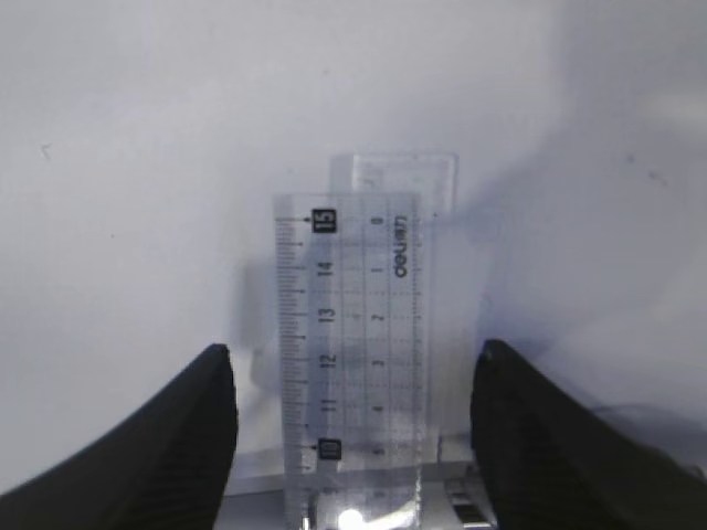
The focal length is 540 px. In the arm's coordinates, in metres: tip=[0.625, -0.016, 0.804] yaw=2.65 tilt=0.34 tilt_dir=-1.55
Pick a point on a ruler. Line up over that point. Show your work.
Ruler: at (352, 330)
Going straight down, the gripper lands at: (350, 357)
Error right in the image: about 0.002 m
Error up in the image: about 0.008 m
Image right, in the arm's axes = (cos(yaw), sin(yaw)) = (cos(2.65), sin(2.65)) = (-0.882, 0.472)
Image up, in the arm's axes = (-sin(yaw), cos(yaw)) = (-0.472, -0.882)
Move = error right * image right + error up * image up = 0.002 * (-0.882, 0.472) + 0.008 * (-0.472, -0.882) = (-0.006, -0.006) m
Goal = tip + move = (0.625, -0.016) + (-0.006, -0.006) = (0.619, -0.022) m
Distance to move = sqrt((-0.006)^2 + (-0.006)^2) = 0.008 m
Lined up to begin with (within 0.02 m)? 0.008 < 0.02, so yes
